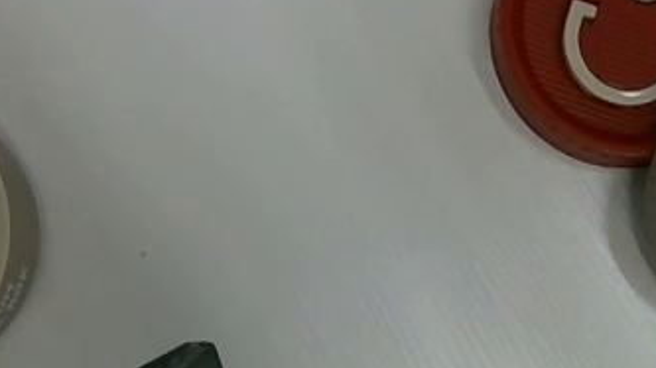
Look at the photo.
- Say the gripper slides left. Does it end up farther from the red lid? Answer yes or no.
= Yes.
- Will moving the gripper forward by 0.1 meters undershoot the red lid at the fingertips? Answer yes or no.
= Yes.
